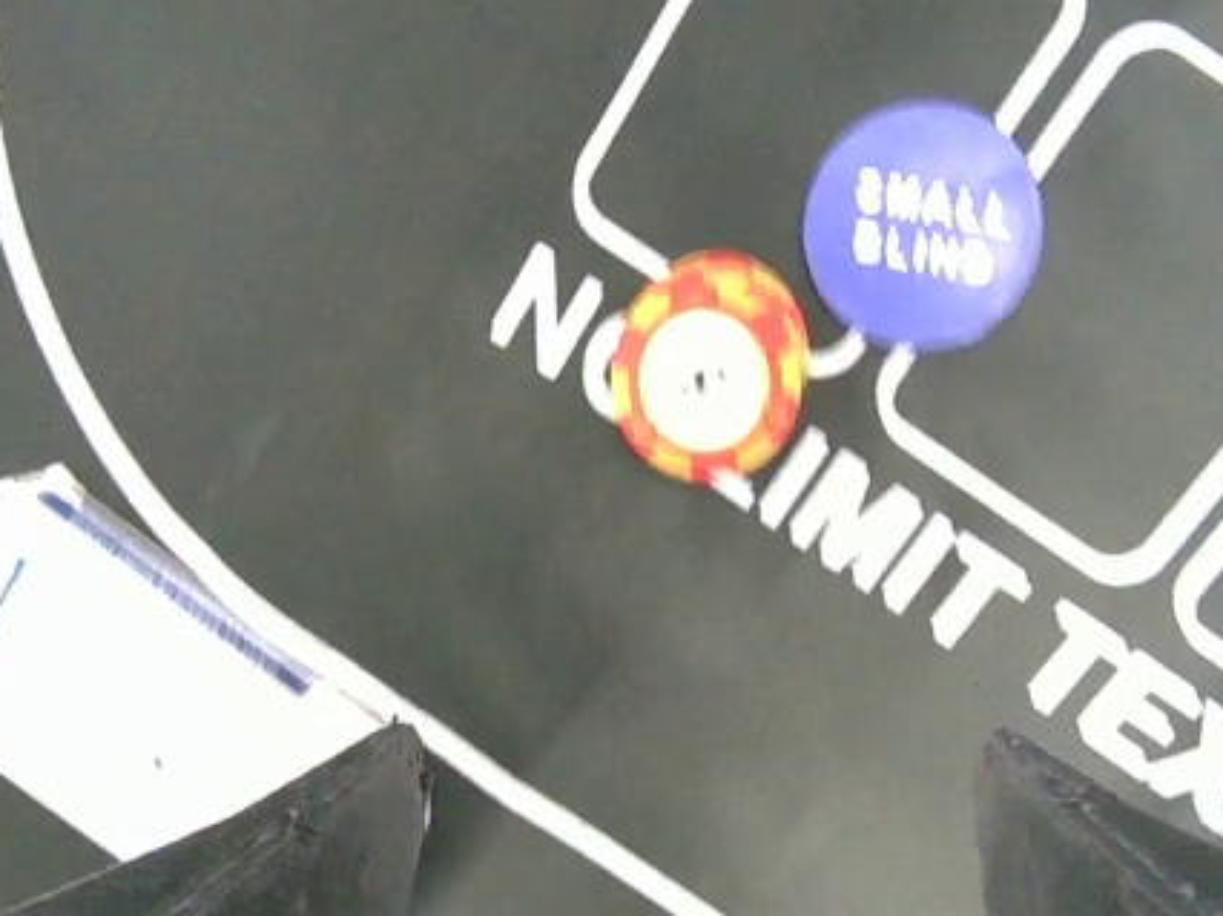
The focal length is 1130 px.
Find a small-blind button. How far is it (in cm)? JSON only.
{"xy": [925, 225], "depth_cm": 22.9}
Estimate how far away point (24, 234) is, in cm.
26.5
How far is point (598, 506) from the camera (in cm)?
25.9
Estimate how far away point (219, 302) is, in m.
0.262
